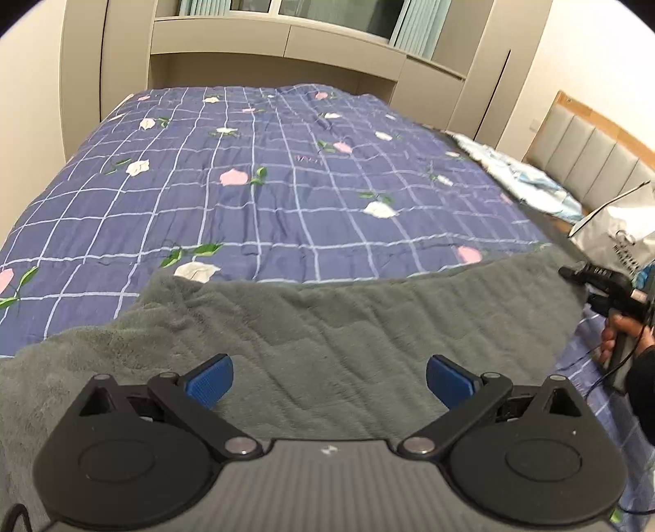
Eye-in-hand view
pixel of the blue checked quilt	(286, 184)
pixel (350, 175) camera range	523 millimetres
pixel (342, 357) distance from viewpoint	227 millimetres
